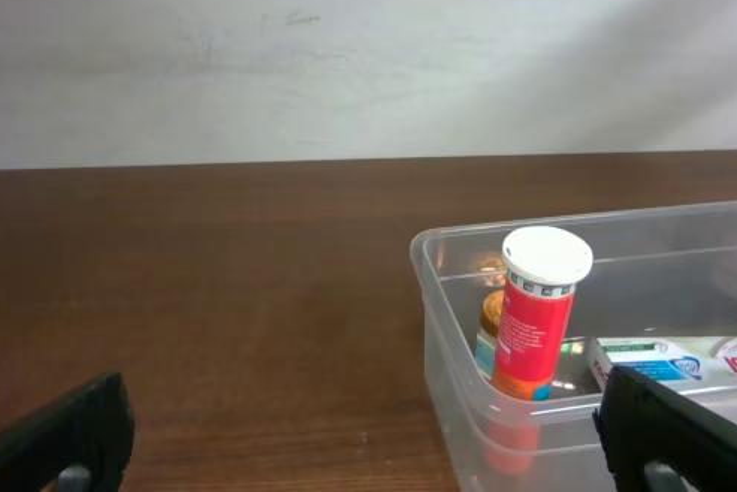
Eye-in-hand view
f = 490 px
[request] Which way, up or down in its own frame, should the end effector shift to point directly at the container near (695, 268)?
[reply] Down.
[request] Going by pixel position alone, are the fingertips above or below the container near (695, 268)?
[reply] Below.
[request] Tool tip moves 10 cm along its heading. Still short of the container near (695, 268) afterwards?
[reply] Yes.
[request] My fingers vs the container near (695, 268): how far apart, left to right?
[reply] 21.9 cm right.
